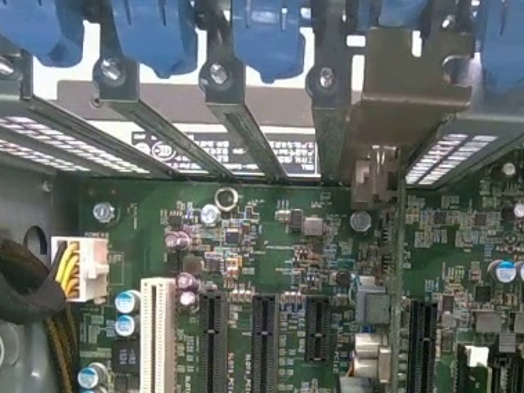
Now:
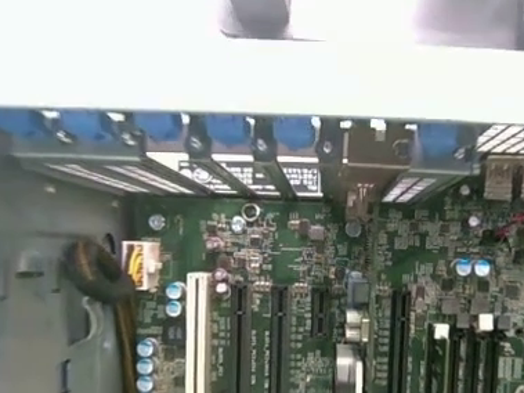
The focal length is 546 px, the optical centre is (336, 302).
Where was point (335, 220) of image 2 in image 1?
[336, 210]
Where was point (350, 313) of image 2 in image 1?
[361, 336]
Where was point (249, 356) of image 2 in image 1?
[225, 386]
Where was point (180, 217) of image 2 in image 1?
[134, 206]
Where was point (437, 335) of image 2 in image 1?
[473, 361]
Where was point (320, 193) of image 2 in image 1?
[317, 173]
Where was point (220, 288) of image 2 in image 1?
[186, 298]
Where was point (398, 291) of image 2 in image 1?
[420, 302]
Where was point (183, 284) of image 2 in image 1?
[137, 293]
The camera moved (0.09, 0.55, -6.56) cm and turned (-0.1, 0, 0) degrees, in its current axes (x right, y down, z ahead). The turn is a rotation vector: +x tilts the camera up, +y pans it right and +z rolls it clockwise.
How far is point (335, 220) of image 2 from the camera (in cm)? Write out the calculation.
Same point in image 1: (336, 210)
Lens distortion: small
With the camera's turn undone = (336, 210) rotated by (0.1, 0, 0) degrees = (336, 209)
Parallax in y = 209 − 220 = -11 px
Pixels from centre = 209 − 302 = -93 px
Depth = (focal length × move down − pixels from centre × move ahead) / parallax = (546 × 0.55 − (-93) × (-6.56)) / (-11) = (300.3 − 610.08) / (-11) = -309.78 / (-11) = 28.2 cm
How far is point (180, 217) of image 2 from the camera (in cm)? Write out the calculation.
Same point in image 1: (134, 206)
Lens distortion: small
With the camera's turn undone = (134, 206) rotated by (0.1, 0, 0) degrees = (134, 205)
Parallax in x = 134 − 180 = -46 px
Pixels from centre = 134 − 336 = -202 px
Depth = (focal length × move right − pixels from centre × move ahead) / parallax = (546 × 0.09 − (-202) × (-6.56)) / (-46) = (49.14 − 1325.12) / (-46) = -1275.98 / (-46) = 27.7 cm
